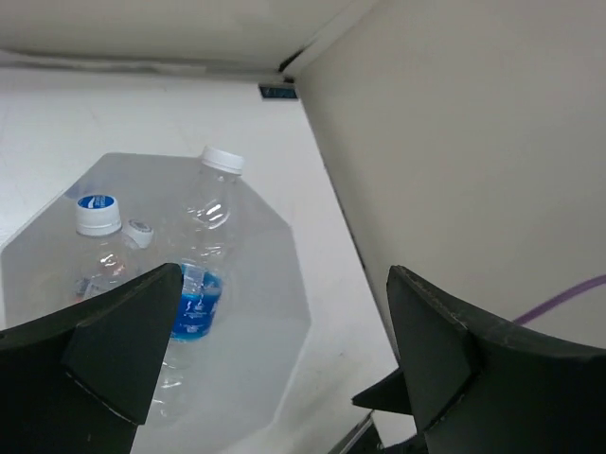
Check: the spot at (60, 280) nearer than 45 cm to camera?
Yes.
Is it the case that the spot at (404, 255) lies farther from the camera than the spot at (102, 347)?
Yes.
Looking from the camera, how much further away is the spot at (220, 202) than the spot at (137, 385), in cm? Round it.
20
